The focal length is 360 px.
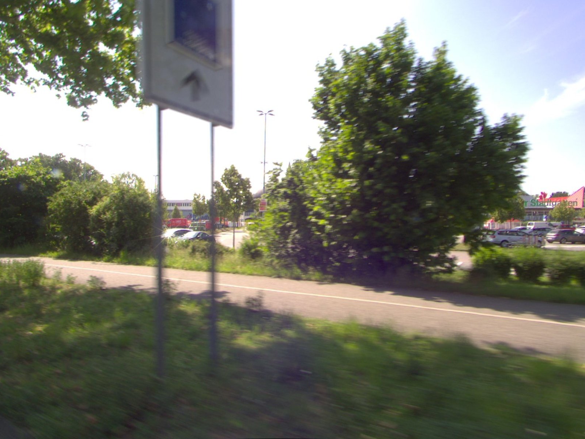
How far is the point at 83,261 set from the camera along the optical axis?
1512cm

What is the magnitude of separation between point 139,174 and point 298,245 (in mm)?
10192

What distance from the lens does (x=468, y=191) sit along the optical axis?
29.1ft

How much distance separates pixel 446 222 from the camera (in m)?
9.16

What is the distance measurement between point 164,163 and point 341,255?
8.20m

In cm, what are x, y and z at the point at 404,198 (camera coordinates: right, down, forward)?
(277, -49, 905)

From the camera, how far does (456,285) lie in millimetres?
8701

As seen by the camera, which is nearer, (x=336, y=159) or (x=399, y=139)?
(x=399, y=139)

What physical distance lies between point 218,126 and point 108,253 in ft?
47.4

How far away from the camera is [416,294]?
798 cm

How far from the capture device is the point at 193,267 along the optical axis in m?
12.2

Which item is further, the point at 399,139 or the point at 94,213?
the point at 94,213

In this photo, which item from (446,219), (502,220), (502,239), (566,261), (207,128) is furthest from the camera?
(502,220)

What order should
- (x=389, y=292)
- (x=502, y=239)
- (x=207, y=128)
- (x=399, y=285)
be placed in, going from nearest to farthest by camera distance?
(x=207, y=128)
(x=389, y=292)
(x=399, y=285)
(x=502, y=239)

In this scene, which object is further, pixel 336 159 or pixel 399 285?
pixel 336 159

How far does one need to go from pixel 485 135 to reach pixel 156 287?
8.75m

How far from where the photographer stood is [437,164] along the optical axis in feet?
27.4

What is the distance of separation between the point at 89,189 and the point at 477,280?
60.3 feet

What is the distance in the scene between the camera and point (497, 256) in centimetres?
1291

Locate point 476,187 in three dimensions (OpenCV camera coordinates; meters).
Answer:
(4.41, -0.72, 8.82)

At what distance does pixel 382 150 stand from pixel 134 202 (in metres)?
11.6

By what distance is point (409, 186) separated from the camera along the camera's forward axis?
29.4ft

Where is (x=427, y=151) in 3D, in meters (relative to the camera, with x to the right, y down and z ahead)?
(3.52, -1.70, 9.54)
